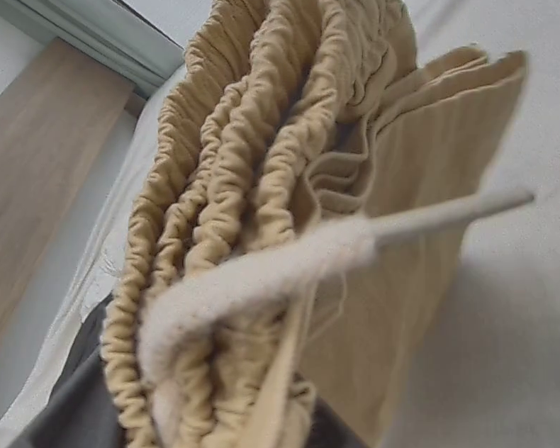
How long would a straight line from pixel (30, 2) to pixel (449, 373) be in inches? No need to be exact. Just the number.
=> 59
How far does pixel (76, 304) lie from the point of view of this shot in inches? No need to be exact. Just the number.
=> 30
What's the range from the camera to pixel (30, 2) in inches? No need to be exact. Just the number.
=> 37
Length of the straight line joining pixel (94, 193) and pixel (425, 390) in inches? No need to be exact. Just the number.
=> 45
